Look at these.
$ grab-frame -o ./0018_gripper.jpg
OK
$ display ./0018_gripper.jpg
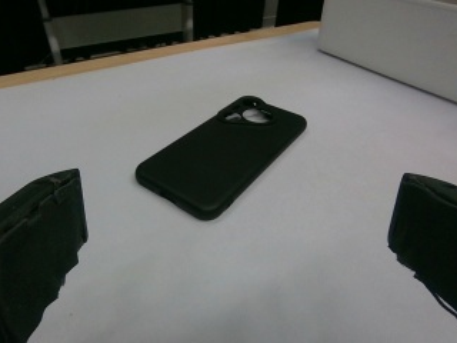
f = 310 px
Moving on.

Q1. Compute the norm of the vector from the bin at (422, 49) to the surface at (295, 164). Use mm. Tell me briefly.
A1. Close to 246 millimeters.

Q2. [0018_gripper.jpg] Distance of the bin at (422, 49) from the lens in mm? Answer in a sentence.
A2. It's about 377 millimeters away.

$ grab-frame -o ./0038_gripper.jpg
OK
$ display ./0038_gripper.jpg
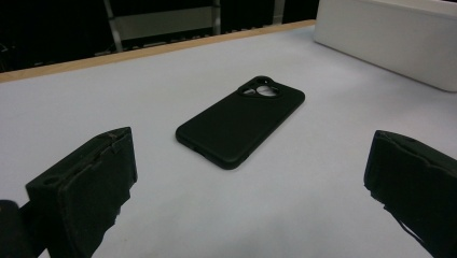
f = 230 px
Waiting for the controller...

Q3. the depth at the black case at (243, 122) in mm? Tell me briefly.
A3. Close to 252 millimeters.

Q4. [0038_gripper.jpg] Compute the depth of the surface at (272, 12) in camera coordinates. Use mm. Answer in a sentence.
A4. I'd say 2586 millimeters.

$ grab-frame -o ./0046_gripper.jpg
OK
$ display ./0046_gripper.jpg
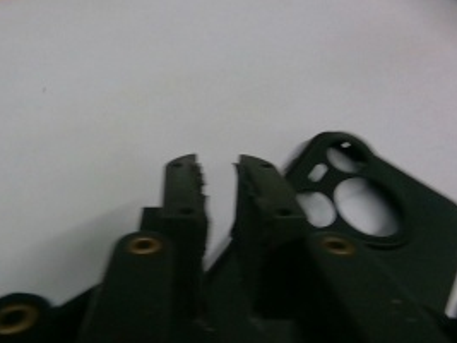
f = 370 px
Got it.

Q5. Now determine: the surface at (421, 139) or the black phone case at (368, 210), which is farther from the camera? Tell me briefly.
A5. The surface at (421, 139), by depth.

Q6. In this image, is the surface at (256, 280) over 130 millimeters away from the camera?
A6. no

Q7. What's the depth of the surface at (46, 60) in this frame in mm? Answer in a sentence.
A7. The camera is 190 millimeters from the surface at (46, 60).

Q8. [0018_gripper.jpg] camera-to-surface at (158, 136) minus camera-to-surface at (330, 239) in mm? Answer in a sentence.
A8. It's 79 millimeters deeper.

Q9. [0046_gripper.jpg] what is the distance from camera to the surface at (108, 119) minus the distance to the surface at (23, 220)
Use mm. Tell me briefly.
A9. By about 38 millimeters.

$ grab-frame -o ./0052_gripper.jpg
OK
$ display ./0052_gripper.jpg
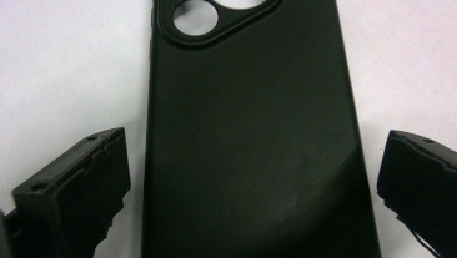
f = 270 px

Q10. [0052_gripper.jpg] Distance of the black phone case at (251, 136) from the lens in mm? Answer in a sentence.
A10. I'd say 88 millimeters.

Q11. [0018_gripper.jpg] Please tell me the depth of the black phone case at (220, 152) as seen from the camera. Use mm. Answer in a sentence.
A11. The camera is 257 millimeters from the black phone case at (220, 152).

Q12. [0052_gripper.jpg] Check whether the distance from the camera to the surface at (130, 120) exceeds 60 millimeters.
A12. yes

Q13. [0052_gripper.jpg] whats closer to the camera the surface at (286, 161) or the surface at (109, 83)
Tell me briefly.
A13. The surface at (286, 161), it seems.

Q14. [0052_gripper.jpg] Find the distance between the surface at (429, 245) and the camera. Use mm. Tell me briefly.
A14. Estimated at 71 millimeters.

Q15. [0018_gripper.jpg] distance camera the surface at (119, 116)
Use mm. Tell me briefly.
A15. Maybe 310 millimeters.

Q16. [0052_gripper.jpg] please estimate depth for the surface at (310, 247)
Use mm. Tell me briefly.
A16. Around 80 millimeters.

